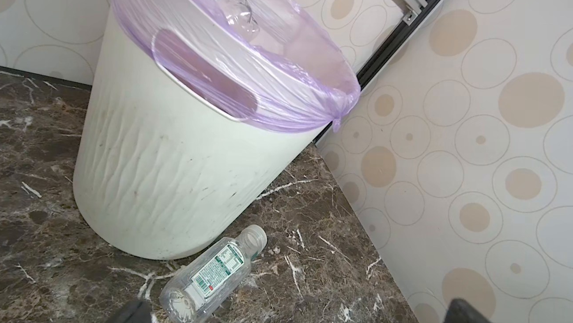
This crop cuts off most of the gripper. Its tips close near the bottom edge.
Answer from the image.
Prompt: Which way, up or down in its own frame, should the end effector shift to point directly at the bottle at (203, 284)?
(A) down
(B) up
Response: (A)

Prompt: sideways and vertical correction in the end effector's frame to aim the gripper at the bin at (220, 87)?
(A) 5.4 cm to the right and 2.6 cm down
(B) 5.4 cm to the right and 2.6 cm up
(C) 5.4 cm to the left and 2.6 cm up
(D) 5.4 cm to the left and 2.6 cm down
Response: (C)

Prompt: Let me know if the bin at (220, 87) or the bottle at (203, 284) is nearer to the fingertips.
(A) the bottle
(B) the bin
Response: (B)

